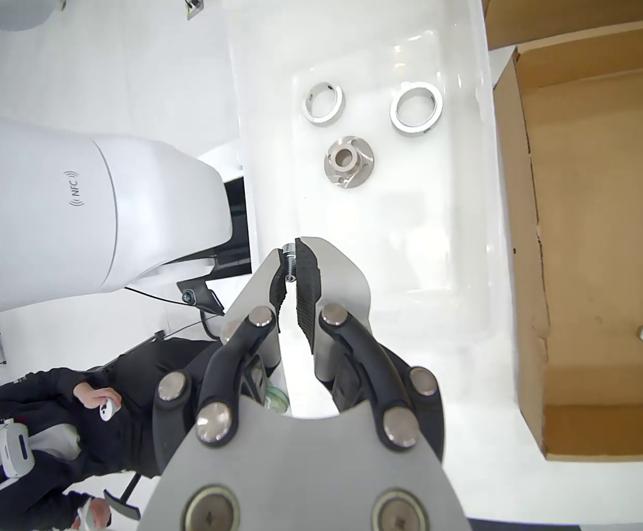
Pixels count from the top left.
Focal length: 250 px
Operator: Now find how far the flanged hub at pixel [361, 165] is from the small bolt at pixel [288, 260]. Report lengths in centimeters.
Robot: approximately 17.8 cm
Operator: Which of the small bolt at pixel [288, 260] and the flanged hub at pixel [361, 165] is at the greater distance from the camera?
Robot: the flanged hub
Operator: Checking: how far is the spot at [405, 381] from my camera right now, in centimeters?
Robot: approximately 7.3 cm
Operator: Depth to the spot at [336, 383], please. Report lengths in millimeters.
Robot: approximately 91 mm
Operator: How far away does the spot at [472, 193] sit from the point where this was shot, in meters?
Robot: approximately 0.241 m
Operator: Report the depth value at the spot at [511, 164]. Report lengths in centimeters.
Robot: approximately 20.2 cm
